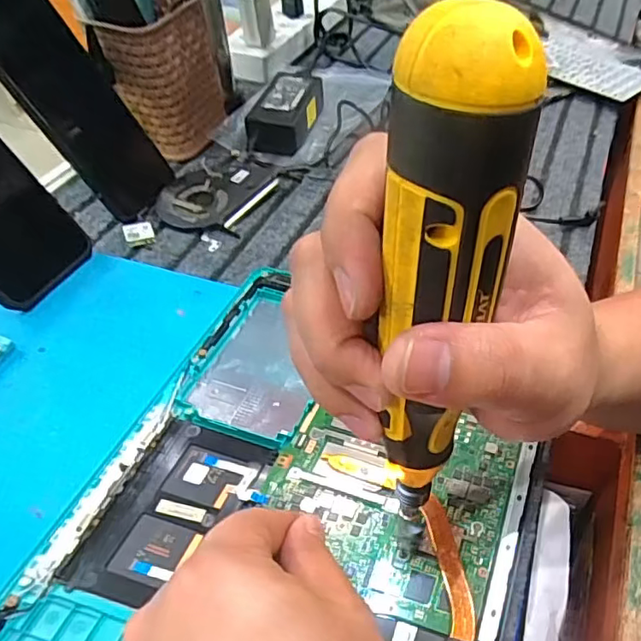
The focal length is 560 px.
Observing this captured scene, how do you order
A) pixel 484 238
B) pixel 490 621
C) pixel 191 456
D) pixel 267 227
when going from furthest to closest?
pixel 267 227
pixel 191 456
pixel 490 621
pixel 484 238

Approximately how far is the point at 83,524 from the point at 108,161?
30.8cm

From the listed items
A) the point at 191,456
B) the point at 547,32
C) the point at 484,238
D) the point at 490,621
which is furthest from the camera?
the point at 547,32

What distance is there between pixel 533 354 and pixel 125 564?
233 mm

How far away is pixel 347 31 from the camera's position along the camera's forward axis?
76.9 centimetres

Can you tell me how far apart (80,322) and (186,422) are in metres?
0.12

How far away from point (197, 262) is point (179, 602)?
1.074ft

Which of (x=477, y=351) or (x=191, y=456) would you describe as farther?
(x=191, y=456)

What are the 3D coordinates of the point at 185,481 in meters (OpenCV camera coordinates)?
(-0.072, 0.092, 0.317)

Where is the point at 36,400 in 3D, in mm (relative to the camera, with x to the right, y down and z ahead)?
(-167, 54, 372)

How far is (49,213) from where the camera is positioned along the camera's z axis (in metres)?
0.46

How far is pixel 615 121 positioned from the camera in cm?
62.5

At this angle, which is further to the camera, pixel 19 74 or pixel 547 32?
pixel 547 32

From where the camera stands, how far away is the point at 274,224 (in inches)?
19.79

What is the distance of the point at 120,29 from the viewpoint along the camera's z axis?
0.51 meters

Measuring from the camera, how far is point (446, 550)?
10.45 inches

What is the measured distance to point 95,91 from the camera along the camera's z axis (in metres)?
0.52

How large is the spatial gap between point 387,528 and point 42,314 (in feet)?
0.93

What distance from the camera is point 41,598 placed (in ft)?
0.89

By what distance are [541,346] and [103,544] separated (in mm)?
243

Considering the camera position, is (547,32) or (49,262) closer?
(49,262)

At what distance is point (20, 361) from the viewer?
395 millimetres

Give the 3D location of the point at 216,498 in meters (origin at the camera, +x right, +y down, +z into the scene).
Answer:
(-0.054, 0.099, 0.307)
